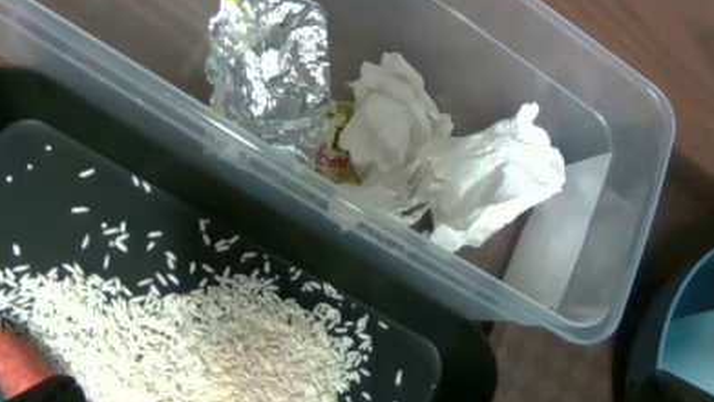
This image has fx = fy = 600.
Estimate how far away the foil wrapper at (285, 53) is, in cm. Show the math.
True span ≈ 5.8 cm
Edges: (209, 53), (327, 53)
Span in the image = 327 − 209 = 118 px
Depth = focal length × true span / span in the image = 600 × 5.8 / 118 = 29.5 cm
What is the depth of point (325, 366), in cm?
29.4
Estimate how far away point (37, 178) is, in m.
0.271
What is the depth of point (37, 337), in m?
0.255
